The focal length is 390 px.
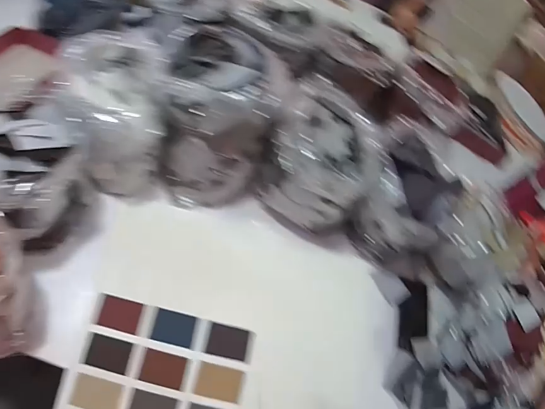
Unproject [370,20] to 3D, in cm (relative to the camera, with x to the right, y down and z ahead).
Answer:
(32.4, -53.8, 103.8)

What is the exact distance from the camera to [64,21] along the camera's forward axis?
65.2 centimetres

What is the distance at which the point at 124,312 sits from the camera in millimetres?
501

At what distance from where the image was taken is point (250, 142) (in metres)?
0.574

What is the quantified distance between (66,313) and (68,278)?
0.054m

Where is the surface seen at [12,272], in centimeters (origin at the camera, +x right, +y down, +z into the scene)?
(-28.2, 6.9, 35.2)

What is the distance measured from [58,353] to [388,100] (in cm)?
76.9

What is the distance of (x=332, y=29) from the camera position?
81.1 cm

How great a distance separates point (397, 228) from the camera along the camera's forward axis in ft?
1.954

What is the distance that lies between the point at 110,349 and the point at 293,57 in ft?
2.061

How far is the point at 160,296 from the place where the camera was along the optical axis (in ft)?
1.736

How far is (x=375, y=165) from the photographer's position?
0.594 m

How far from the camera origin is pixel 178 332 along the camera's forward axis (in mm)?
508

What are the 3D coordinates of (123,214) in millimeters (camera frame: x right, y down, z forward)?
(-236, 14, 588)

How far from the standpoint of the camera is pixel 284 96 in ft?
1.861
